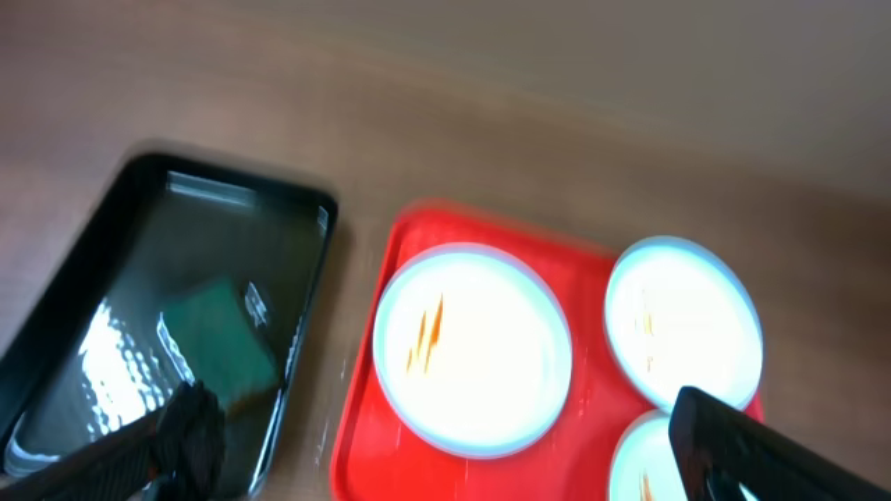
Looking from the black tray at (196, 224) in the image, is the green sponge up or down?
down

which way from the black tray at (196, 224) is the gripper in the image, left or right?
right

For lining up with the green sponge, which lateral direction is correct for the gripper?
left

